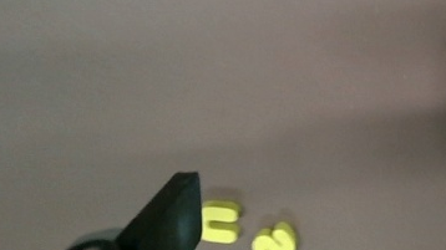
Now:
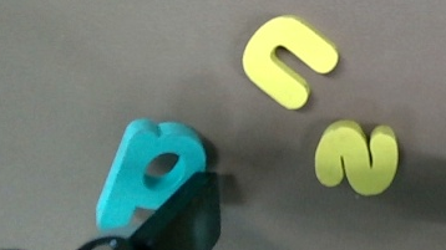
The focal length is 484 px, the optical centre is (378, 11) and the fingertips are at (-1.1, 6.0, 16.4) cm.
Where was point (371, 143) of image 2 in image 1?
[274, 236]
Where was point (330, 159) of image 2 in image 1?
out of view
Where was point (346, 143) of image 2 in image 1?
[264, 242]
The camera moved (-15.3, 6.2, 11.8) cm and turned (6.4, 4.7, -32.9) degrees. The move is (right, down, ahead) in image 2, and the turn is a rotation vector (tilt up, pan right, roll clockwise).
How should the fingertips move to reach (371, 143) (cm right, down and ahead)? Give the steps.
In image 1: (274, 236)
Lens distortion: small
With the camera's turn undone = (274, 236) rotated by (-6.4, -4.7, 32.9) degrees = (95, 196)
Shift in x = 95 − 371 = -276 px
Pixels from centre = 95 − 378 = -283 px
Depth = (focal length × move right − pixels from centre × move ahead) ÷ shift = (484 × (-15.3) − (-283) × 11.8) ÷ (-276) = (-7405.2 − (-3339.4)) ÷ (-276) = -4065.8 ÷ (-276) = 14.7 cm
Right of the camera = (x − centre x) × depth ÷ focal length = (371 − 378) × 14.7 ÷ 484 = -0.2 cm
Down from the camera = (y − centre y) × depth ÷ focal length = (143 − 11) × 14.7 ÷ 484 = 4.0 cm
Offset = (right, down, depth) − fingertips = (-0.2, 4.0, 14.7) − (-1.1, 6.0, 16.4) = (0.9, -2.0, -1.7) cm
Between the fingers? no
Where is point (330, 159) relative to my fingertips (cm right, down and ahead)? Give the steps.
In image 1: out of view, so can't triangulate
Depth by eye ≈ 14.5 cm
Right of the camera = (x − centre x) × depth ÷ focal length = (330 − 378) × 14.5 ÷ 484 = -1.4 cm
Down from the camera = (y − centre y) × depth ÷ focal length = (159 − 11) × 14.5 ÷ 484 = 4.4 cm
Offset = (right, down, depth) − fingertips = (-1.4, 4.4, 14.5) − (-1.1, 6.0, 16.4) = (-0.3, -1.6, -1.9) cm
Between the fingers? maybe
